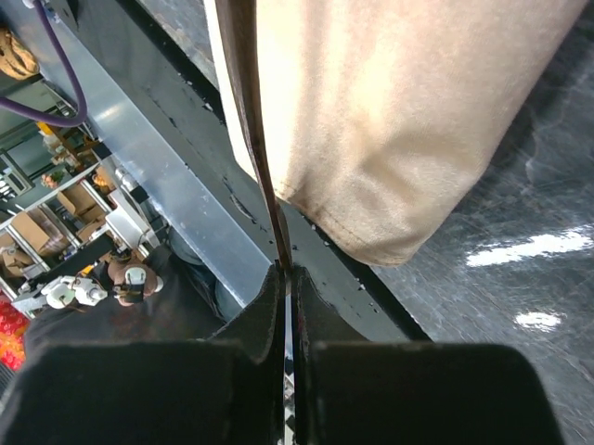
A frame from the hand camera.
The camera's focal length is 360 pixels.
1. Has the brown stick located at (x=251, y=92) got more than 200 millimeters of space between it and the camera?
No.
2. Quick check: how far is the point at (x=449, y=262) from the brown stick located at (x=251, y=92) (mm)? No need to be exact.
95
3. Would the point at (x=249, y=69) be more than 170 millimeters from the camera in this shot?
No.
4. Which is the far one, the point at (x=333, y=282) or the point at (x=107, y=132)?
point at (x=107, y=132)
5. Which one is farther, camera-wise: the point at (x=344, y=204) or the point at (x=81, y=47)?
point at (x=81, y=47)
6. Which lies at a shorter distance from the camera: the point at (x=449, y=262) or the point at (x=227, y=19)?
point at (x=227, y=19)
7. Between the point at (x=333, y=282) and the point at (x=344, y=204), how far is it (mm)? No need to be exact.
132
